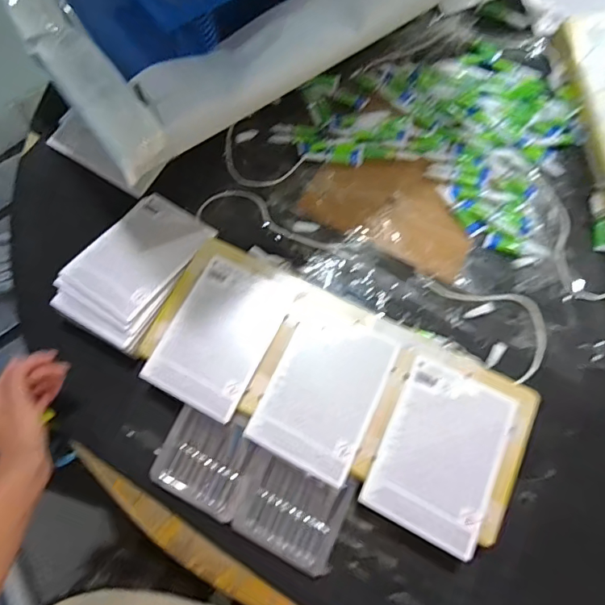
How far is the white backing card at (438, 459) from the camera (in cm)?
49.3
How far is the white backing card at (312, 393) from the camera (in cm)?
51.9
